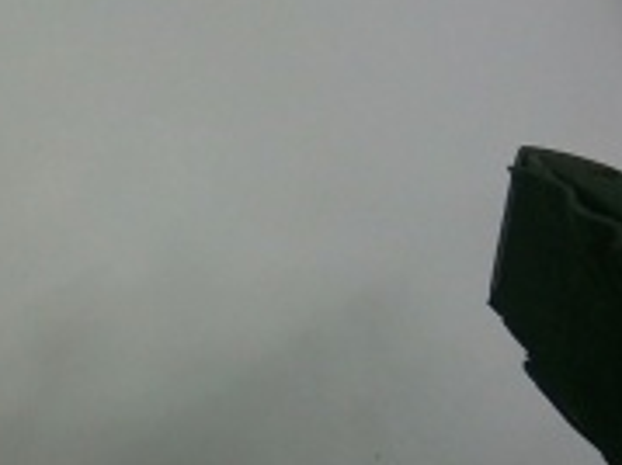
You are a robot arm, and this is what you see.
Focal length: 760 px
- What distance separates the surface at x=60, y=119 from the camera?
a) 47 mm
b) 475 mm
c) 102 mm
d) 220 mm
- d)
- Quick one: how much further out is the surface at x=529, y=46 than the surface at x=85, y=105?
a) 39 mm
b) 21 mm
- a)
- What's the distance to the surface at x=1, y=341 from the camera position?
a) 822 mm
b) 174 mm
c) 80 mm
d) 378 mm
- b)
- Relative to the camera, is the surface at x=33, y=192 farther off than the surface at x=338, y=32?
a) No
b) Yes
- a)
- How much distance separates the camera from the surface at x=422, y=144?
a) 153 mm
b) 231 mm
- b)
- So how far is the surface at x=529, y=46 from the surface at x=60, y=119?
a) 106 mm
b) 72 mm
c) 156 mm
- c)
